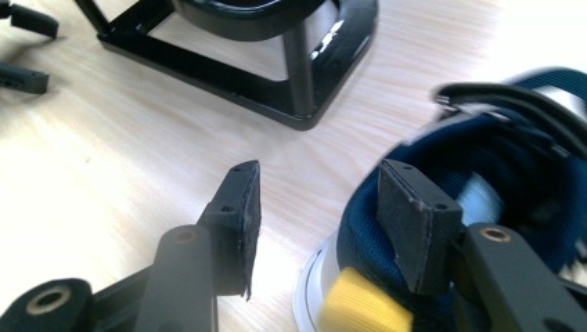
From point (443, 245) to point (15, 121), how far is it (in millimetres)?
370

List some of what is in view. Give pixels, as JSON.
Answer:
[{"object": "shoe", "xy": [499, 159]}]

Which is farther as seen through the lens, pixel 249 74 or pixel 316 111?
pixel 249 74

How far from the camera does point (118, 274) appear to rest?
19.4cm

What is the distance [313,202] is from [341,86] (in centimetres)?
10.7

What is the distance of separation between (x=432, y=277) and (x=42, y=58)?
0.43 metres

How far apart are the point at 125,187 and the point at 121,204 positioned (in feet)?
0.04

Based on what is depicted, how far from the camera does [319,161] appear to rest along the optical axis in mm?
222

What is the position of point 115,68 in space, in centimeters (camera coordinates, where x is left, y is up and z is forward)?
(18.1, 9.9, 30.5)

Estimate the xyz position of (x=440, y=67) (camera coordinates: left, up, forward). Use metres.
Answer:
(-0.126, 0.084, 0.256)

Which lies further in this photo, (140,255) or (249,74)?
(249,74)

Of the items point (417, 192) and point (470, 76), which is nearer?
point (417, 192)

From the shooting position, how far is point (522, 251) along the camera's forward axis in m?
0.06

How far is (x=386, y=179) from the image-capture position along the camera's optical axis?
0.310 feet

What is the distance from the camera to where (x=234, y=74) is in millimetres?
265

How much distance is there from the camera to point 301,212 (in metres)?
0.20

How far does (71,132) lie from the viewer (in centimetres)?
26.6

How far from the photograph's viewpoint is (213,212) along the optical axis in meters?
0.07
